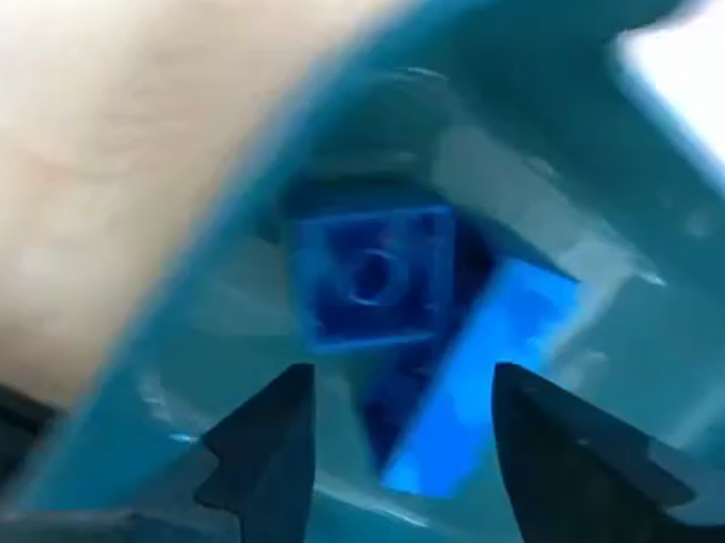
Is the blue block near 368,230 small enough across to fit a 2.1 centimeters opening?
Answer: no
